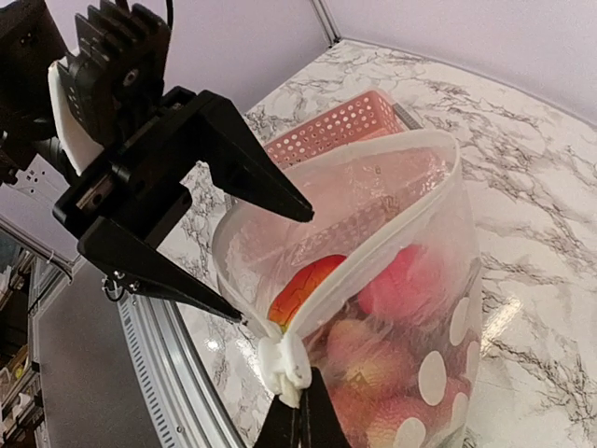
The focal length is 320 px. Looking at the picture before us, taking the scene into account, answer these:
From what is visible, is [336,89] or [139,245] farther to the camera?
[336,89]

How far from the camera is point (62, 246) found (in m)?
0.745

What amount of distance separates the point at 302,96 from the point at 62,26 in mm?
580

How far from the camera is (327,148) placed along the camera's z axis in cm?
54.9

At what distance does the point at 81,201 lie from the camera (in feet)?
0.434

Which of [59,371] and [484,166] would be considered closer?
[484,166]

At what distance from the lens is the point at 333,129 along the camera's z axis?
524 mm

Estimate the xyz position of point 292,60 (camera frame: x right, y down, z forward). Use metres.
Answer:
(0.004, -0.461, 0.843)

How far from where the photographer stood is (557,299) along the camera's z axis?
10.93 inches

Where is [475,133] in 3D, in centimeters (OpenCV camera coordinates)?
(29.7, -14.1, 44.9)

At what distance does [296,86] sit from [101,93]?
71.4cm

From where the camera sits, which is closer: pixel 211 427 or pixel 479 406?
pixel 479 406

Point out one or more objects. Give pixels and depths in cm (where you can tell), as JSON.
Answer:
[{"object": "white slider", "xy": [283, 362], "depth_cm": 8.2}, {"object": "whitish zipper", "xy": [392, 238]}]

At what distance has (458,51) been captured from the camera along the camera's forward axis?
53.3 centimetres

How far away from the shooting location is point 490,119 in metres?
0.448

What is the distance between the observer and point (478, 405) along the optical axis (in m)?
0.265

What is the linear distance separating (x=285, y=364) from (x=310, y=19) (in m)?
0.950

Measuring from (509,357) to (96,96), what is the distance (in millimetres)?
406
